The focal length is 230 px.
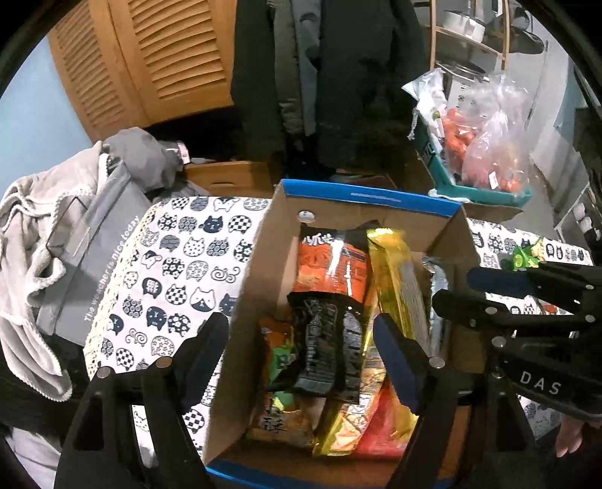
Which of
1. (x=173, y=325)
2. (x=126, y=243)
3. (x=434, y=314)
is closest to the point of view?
(x=434, y=314)

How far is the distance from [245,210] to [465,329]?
363mm

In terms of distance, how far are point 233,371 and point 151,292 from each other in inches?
9.37

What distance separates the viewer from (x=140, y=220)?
384mm

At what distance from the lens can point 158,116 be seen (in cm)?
53.8

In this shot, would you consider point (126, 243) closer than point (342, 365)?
No

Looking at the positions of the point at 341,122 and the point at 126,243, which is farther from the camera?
the point at 341,122

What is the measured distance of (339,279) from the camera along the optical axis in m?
0.24

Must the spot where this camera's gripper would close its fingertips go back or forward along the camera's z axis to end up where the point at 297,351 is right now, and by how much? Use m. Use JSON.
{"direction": "forward", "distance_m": 0.042}

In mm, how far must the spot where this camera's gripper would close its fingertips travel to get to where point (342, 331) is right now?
87

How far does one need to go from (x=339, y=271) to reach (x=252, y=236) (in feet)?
0.55

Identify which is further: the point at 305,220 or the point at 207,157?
the point at 207,157

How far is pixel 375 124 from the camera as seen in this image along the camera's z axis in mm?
507

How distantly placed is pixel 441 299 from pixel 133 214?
49.5 cm

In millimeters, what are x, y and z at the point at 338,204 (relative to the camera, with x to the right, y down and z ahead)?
(47, -60, 275)

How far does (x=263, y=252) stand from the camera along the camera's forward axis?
23.3cm

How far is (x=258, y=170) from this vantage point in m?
0.72

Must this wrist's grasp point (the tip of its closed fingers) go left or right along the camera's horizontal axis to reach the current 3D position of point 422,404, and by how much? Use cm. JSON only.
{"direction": "right", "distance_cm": 4.0}

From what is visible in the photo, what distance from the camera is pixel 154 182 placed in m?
0.56

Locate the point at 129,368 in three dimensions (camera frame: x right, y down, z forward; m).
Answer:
(-0.263, 0.177, 0.251)

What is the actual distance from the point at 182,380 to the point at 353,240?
0.739 feet

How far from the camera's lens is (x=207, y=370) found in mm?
82

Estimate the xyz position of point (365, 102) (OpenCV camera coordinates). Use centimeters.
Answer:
(15.1, -34.5, 42.9)

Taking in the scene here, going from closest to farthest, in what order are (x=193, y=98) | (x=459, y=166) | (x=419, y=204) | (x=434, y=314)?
(x=434, y=314) → (x=419, y=204) → (x=459, y=166) → (x=193, y=98)

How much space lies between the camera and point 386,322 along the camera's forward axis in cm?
10.1

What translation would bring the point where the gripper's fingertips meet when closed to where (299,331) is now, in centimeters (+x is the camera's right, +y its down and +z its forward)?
(0.0, 2.9, 5.1)

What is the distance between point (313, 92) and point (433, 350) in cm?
49.0
